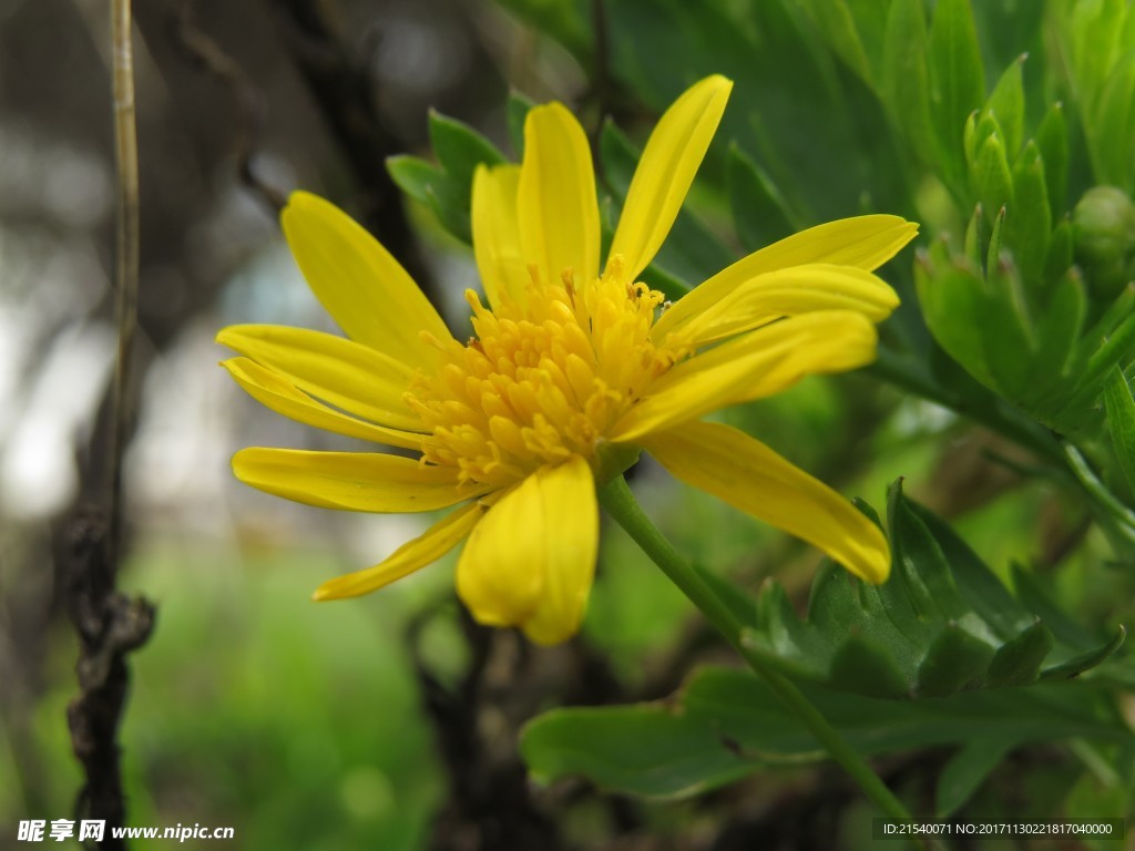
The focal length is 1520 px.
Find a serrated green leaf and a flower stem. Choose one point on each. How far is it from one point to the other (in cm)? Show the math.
Serrated green leaf: at (774, 731), depth ≈ 13.1 cm
Flower stem: at (732, 632), depth ≈ 10.7 cm
Gap in the image plane ≈ 1.3 cm
Depth gap = 13.1 - 10.7 = 2.4 cm
Straight-line distance = sqrt(gap in the image plane^2 + depth gap^2) = sqrt(1.3^2 + 2.4^2) = 2.7 cm
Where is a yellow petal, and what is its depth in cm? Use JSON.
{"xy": [752, 370], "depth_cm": 9.9}
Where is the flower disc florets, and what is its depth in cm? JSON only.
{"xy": [540, 378], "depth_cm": 11.7}
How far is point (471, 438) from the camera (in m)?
0.119
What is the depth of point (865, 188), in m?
0.145
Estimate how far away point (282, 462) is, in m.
0.118
